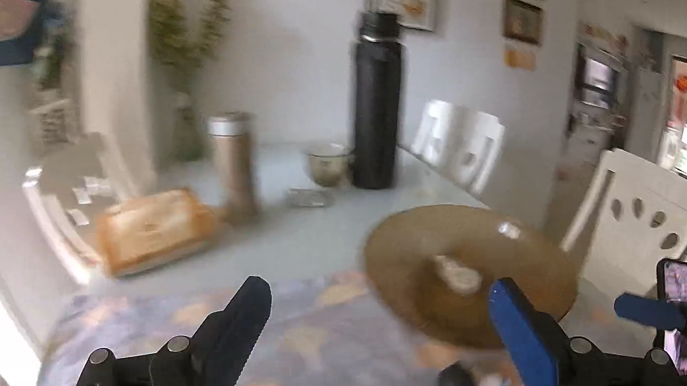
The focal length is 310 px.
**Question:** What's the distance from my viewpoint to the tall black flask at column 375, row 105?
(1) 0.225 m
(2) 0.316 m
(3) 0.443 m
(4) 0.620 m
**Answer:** 4

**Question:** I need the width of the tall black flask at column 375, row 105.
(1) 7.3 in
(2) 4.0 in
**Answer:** 2

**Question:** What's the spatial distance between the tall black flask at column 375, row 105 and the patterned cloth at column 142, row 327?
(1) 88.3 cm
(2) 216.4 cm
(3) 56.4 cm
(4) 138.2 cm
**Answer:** 3

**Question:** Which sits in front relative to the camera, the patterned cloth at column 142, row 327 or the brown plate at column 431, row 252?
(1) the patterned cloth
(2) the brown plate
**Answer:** 1

